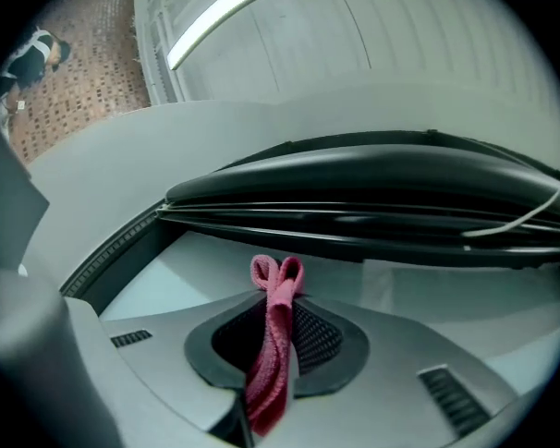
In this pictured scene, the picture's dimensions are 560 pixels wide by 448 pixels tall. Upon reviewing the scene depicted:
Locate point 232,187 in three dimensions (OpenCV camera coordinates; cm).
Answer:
(-5.7, -4.3, 16.0)

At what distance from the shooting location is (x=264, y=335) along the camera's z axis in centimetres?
9.0

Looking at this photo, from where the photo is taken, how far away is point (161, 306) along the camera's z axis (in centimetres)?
14.0

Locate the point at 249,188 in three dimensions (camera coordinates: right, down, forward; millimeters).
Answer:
(-32, -38, 146)

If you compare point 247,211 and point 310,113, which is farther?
point 310,113

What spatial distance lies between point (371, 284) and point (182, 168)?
53.6 centimetres

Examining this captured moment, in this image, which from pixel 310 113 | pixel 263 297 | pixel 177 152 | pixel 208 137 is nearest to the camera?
pixel 263 297

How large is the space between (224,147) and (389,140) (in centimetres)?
89.9

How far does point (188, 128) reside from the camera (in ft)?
1.214

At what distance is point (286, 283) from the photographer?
0.102 m

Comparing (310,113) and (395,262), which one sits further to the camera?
(310,113)

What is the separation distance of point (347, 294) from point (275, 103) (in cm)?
112.8

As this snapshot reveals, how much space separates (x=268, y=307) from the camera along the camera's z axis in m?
0.090

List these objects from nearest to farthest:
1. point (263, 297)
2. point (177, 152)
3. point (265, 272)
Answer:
point (263, 297), point (265, 272), point (177, 152)

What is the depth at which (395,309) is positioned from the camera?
0.087 meters

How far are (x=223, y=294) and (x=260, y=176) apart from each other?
138 mm

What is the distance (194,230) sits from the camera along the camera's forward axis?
1.003 feet

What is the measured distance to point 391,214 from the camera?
0.232ft

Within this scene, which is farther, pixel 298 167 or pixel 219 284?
pixel 219 284

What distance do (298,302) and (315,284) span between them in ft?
0.184

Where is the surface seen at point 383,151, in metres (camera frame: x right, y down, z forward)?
(0.077, -0.054, 0.082)

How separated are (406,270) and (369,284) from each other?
45mm

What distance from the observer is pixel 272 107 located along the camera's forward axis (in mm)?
793
